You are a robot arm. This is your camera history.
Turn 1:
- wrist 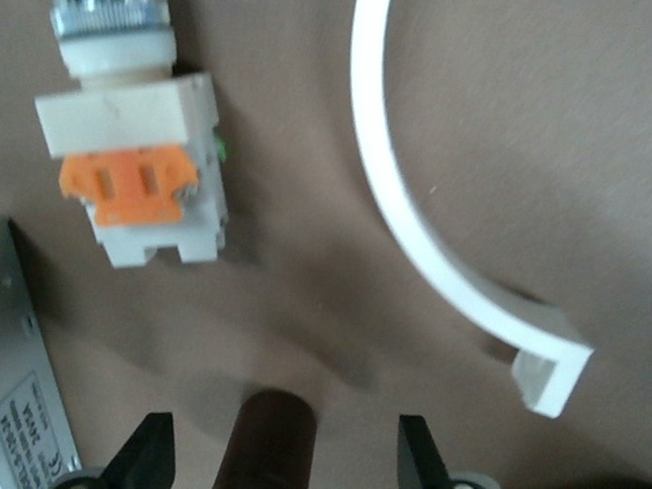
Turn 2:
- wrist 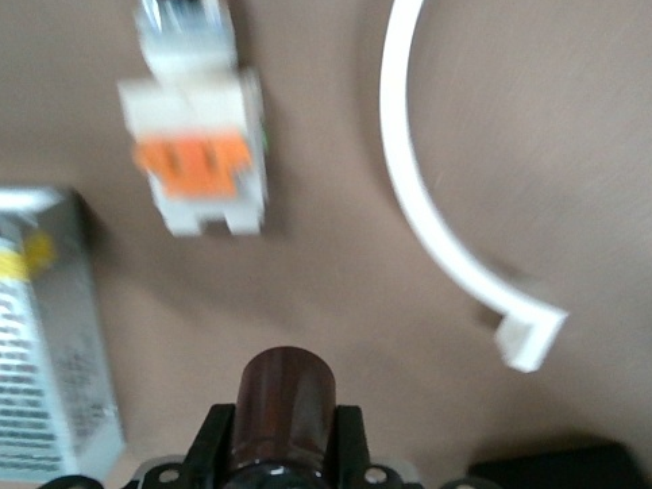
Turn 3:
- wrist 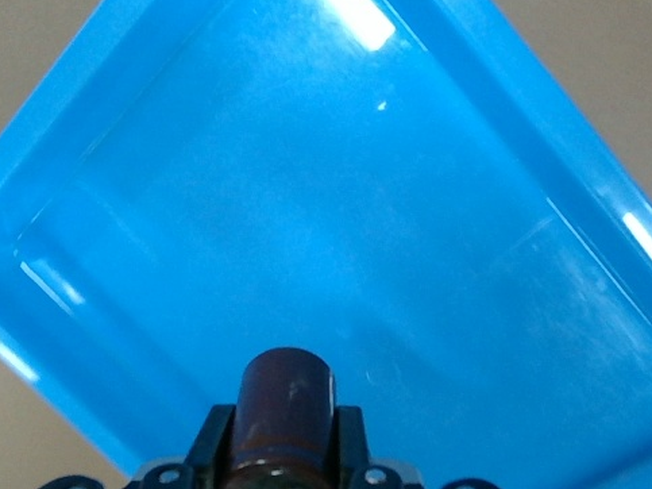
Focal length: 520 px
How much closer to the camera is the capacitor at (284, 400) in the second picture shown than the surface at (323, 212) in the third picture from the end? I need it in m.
0.022 m
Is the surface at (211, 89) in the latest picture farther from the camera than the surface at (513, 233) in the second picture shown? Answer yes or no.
yes
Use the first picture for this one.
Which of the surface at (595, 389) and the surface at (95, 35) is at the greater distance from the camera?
the surface at (595, 389)
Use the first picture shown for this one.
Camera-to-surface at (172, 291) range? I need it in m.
0.172 m
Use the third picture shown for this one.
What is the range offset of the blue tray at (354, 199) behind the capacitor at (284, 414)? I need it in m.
0.100 m
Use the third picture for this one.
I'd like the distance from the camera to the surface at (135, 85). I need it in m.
0.223 m
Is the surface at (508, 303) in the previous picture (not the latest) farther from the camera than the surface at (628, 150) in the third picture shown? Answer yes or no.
no
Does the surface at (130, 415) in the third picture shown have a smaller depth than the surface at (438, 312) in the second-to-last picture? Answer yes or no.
no
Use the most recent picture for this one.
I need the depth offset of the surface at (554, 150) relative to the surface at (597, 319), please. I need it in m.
-0.046 m
